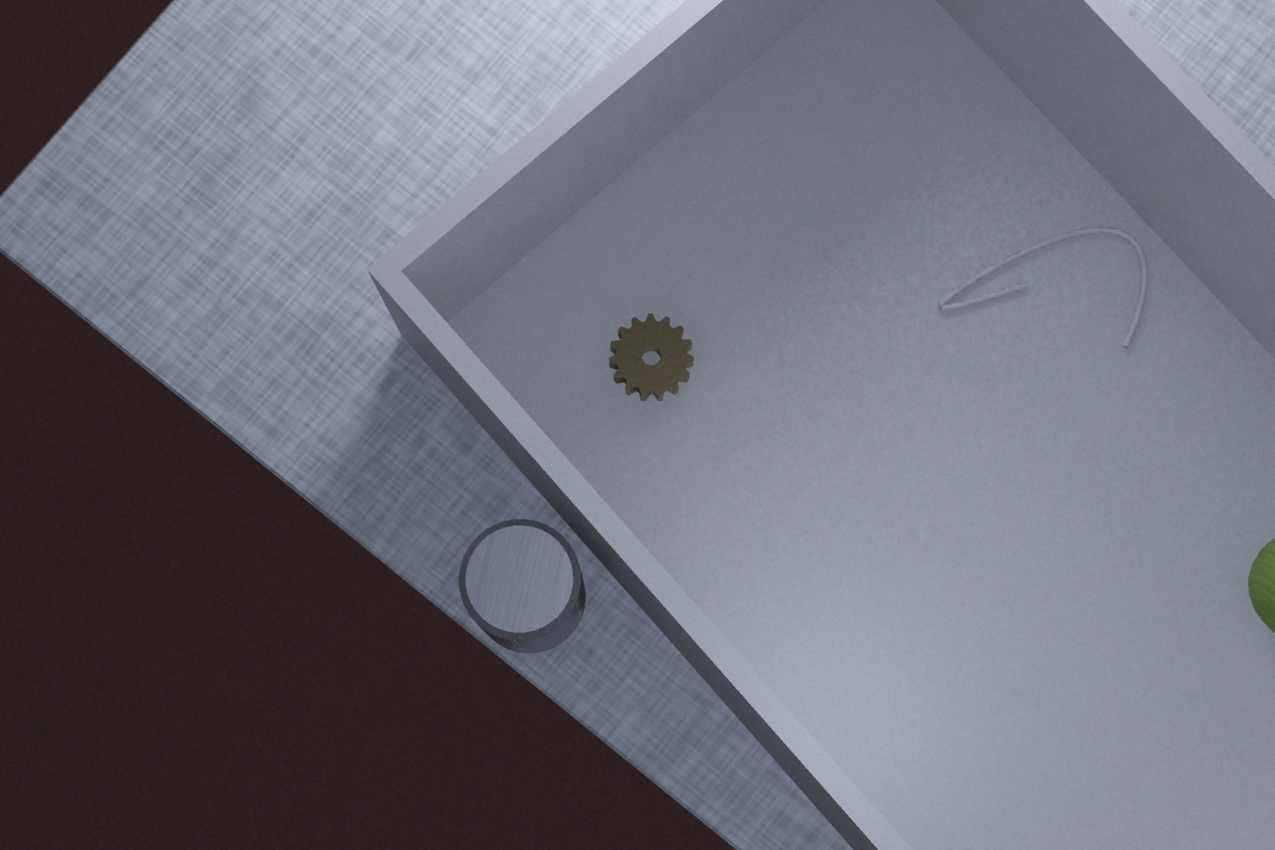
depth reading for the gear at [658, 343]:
4.2 ft.
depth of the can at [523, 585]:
3.8 ft.
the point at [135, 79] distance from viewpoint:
4.3 ft.
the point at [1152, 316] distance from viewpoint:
4.3 ft.
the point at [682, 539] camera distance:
4.2 ft.
